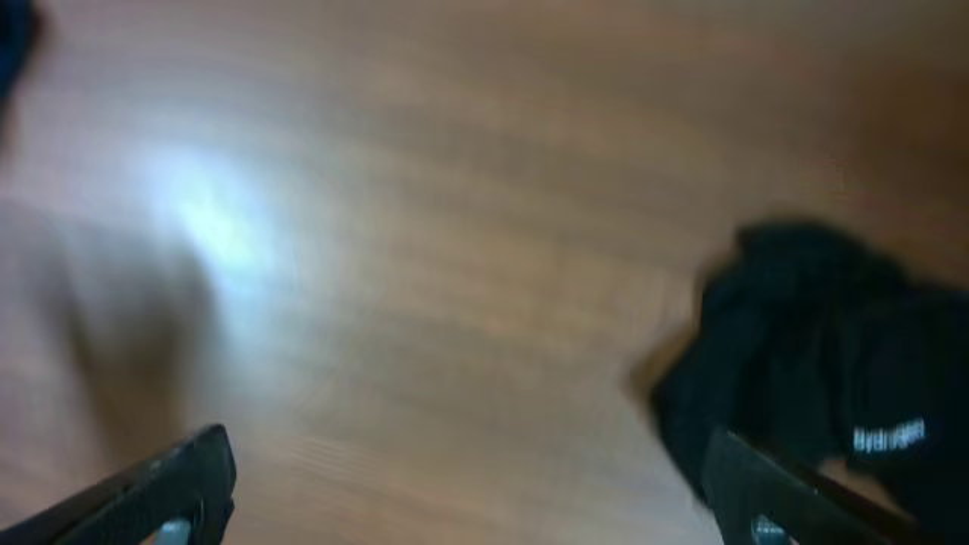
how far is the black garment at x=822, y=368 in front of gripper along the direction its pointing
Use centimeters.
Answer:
25.5 cm
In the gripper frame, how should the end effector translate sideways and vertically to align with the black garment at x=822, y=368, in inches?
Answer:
right 10.8 in, down 6.5 in
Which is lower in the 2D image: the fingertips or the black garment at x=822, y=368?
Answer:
the fingertips
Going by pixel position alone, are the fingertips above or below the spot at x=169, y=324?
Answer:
below
